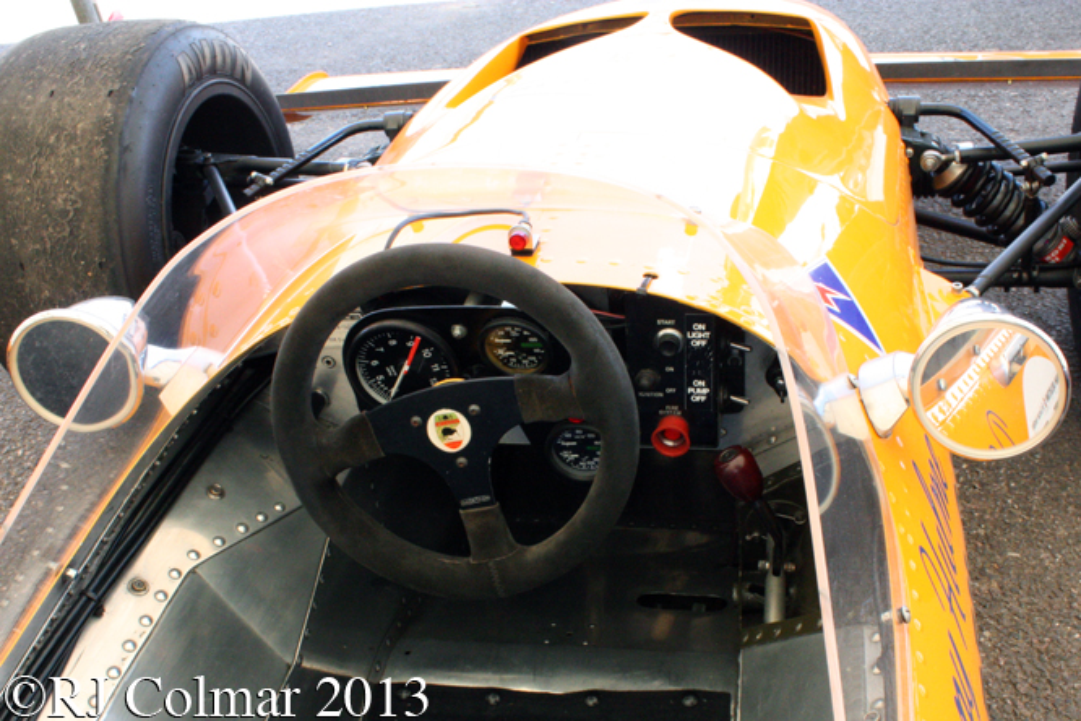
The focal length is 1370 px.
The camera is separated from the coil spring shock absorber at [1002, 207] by 1915 mm.
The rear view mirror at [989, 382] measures 116 mm across.
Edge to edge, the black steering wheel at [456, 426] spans 289 mm.
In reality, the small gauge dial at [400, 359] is 87 mm wide.
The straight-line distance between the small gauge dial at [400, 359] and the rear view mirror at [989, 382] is 489 mm.
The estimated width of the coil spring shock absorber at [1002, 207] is 82 mm.
